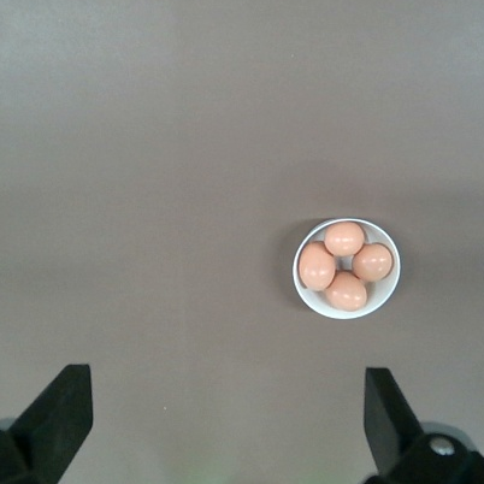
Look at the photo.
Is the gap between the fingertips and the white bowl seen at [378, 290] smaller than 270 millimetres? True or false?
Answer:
false
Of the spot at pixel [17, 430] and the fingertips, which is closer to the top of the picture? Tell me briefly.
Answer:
The fingertips are closer to the top edge than the spot at pixel [17, 430].
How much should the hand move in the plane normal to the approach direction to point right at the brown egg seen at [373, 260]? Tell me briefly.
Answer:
It's 135 millimetres to the right and 38 millimetres down.
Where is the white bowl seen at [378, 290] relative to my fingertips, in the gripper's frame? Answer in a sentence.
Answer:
Go 145 millimetres to the right, 76 millimetres down and 357 millimetres forward.
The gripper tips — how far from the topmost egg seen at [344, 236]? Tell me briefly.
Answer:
About 357 millimetres from the topmost egg seen at [344, 236].
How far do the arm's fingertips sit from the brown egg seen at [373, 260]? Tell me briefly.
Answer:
Something like 369 millimetres.
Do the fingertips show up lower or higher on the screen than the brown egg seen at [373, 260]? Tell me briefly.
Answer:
In the frame, the fingertips appear lower than the brown egg seen at [373, 260].
